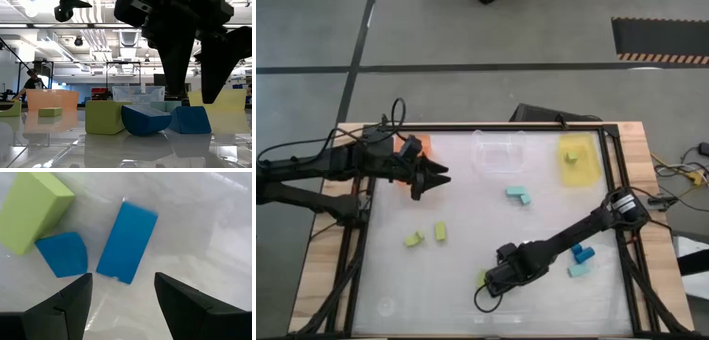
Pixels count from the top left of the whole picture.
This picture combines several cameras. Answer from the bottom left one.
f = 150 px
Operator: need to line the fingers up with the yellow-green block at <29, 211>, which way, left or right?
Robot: Left.
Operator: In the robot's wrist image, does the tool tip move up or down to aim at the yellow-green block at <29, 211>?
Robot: Up.
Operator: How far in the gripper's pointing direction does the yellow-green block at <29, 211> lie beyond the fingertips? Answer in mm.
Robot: ~15 mm.
